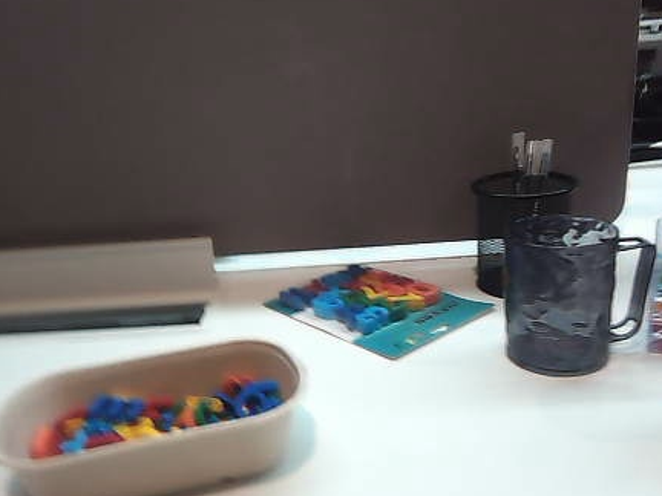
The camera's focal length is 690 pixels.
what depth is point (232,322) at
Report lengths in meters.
0.636 meters

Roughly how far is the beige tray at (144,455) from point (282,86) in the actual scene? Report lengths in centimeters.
41.7 centimeters

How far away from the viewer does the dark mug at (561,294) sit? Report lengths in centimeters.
48.4 centimeters

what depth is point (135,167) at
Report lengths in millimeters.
718 millimeters

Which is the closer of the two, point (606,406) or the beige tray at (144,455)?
the beige tray at (144,455)

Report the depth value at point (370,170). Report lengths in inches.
28.1 inches

